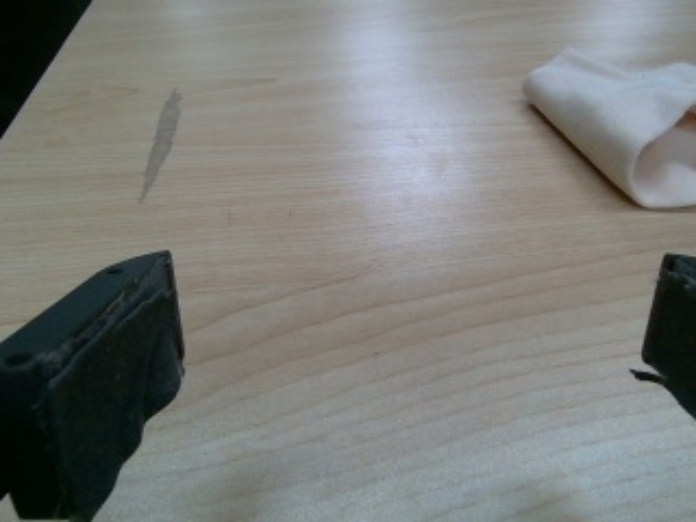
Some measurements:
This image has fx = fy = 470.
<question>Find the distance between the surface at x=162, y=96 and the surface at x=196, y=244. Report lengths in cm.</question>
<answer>around 11.4 cm</answer>
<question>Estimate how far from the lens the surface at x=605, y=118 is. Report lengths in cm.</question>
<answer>around 18.3 cm</answer>
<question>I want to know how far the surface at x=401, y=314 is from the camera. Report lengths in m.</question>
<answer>around 0.146 m</answer>
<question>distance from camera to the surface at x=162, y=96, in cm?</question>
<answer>around 24.1 cm</answer>
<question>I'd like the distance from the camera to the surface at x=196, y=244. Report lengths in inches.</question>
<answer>around 6.6 in</answer>
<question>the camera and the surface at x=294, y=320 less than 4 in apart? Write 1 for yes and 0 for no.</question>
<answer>0</answer>
